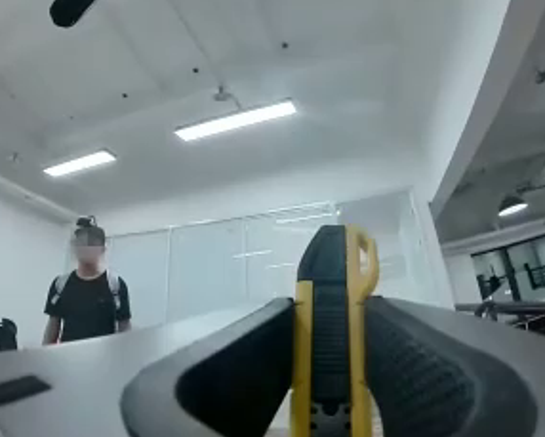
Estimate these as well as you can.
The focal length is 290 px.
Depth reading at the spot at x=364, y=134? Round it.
Approximately 3.5 metres
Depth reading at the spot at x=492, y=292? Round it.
Approximately 6.0 metres
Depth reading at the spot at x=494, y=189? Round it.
Approximately 4.8 metres
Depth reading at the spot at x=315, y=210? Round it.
Approximately 3.5 metres
